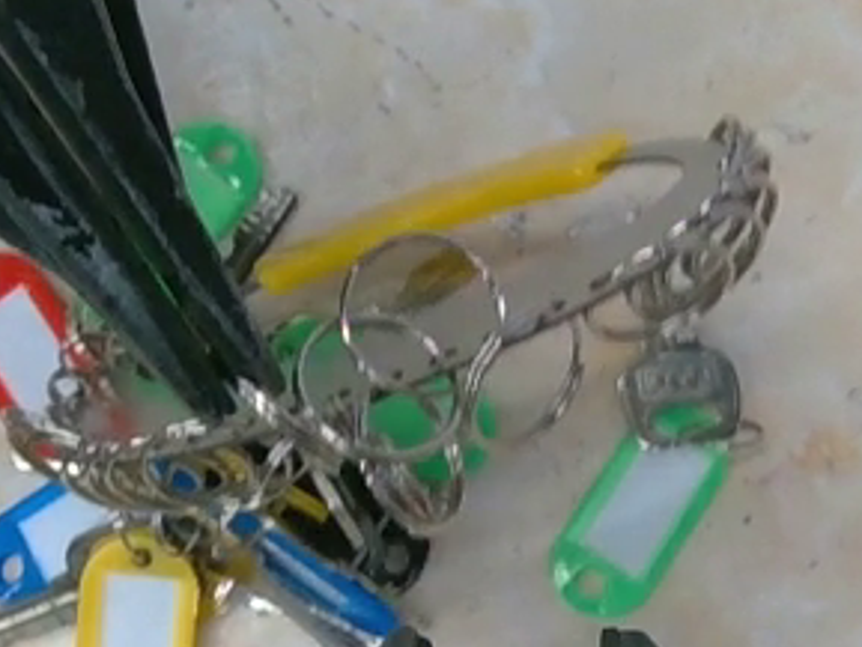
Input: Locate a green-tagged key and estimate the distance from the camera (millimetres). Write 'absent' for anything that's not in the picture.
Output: 645,502, 242mm
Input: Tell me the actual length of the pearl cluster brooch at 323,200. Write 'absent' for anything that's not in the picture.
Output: absent
